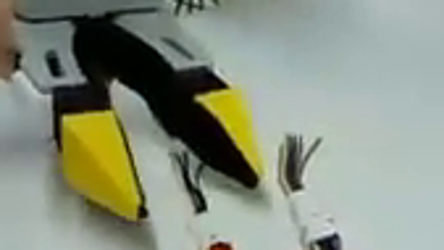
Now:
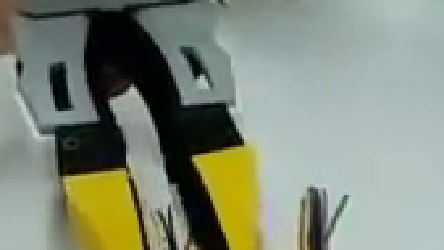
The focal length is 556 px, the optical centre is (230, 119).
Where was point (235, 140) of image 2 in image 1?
[220, 85]
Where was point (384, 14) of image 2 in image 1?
[375, 3]
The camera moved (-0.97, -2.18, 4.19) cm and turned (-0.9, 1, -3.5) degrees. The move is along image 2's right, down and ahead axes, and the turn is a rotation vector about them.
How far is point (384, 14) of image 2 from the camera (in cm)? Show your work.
In image 1: (375, 3)
Lens distortion: too large to triangulate
Estimated depth ≈ 49.1 cm
